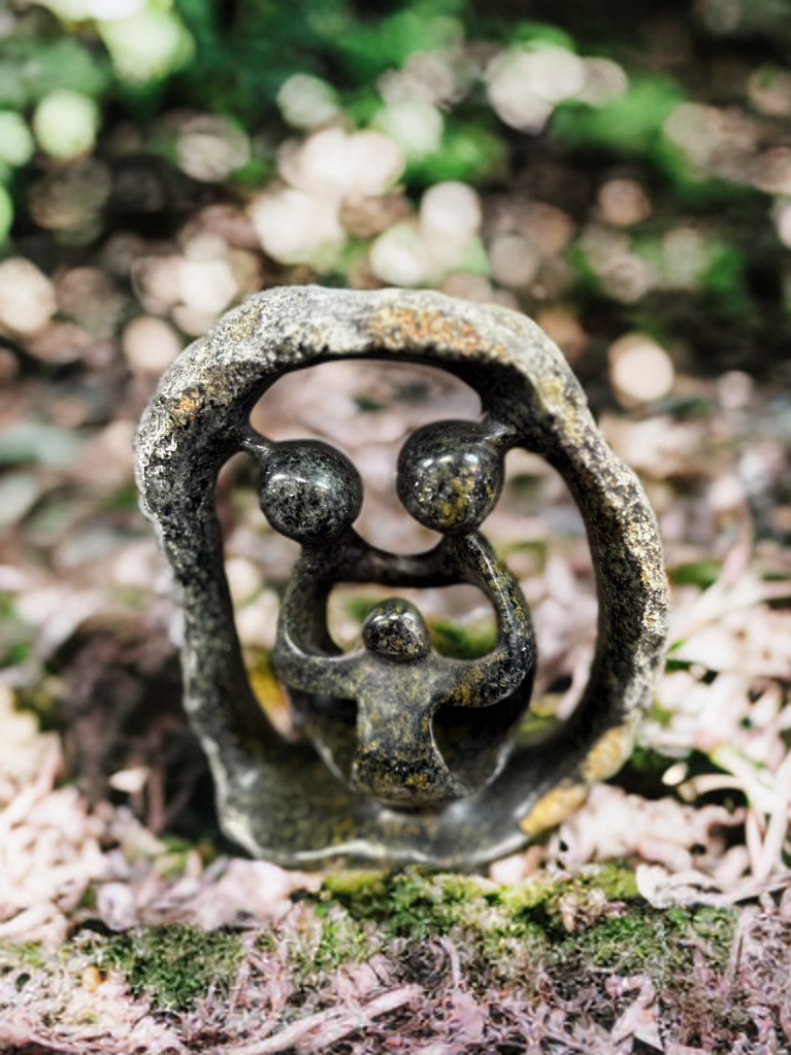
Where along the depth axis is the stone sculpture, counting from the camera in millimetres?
439 millimetres.
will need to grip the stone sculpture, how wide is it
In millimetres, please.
165 millimetres.
